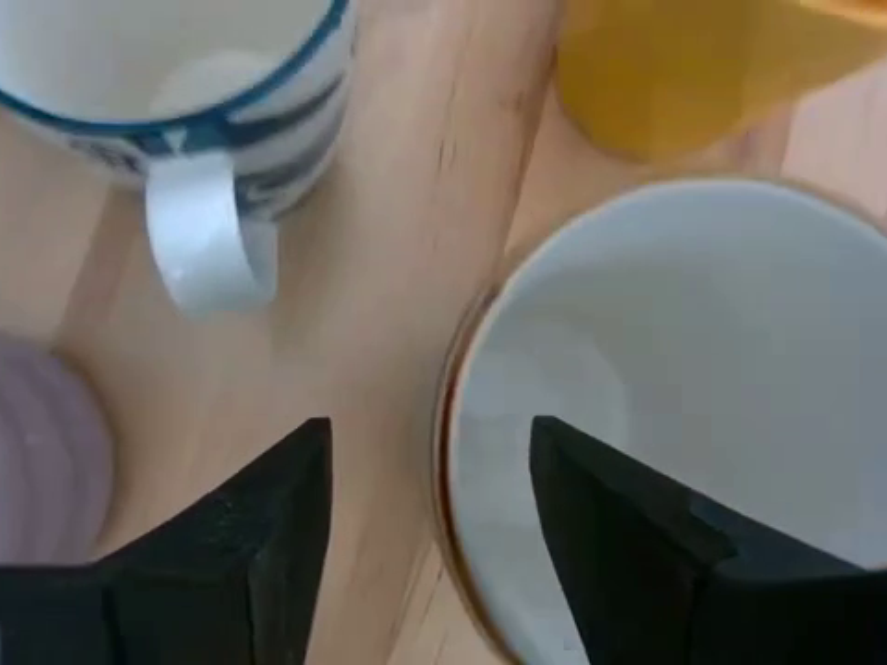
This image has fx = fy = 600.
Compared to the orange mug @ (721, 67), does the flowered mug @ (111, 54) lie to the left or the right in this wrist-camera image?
left

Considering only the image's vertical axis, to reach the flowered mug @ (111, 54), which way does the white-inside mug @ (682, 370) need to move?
up

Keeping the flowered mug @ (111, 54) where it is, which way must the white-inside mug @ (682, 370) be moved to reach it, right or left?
left

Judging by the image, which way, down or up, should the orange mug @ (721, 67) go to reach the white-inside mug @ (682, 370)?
down

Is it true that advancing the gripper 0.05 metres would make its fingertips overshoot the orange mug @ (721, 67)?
nope

